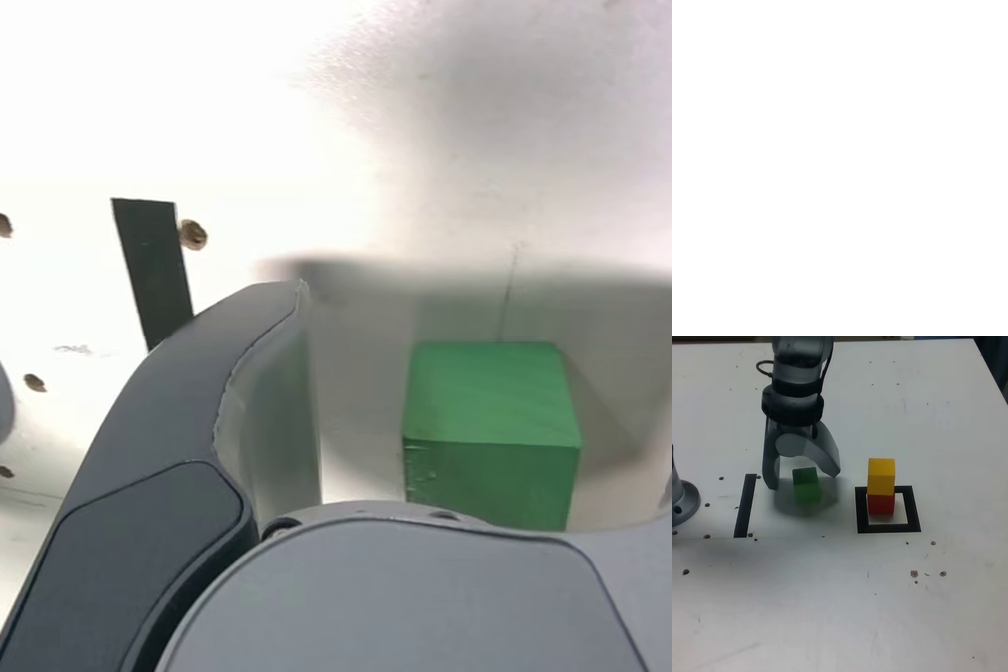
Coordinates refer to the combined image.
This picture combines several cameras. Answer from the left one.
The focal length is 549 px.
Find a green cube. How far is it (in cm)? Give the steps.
Pixel: (493, 431)
Edge pixels: (402, 436), (581, 436)
Size in pixels = 581 - 402 = 179 px
Real size ~ 4.0 cm
Depth = focal length * real size / size in pixels = 549 * 4.0 / 179 = 12.3 cm
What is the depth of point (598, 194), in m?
0.125
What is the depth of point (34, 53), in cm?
13.6
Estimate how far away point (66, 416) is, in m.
0.216
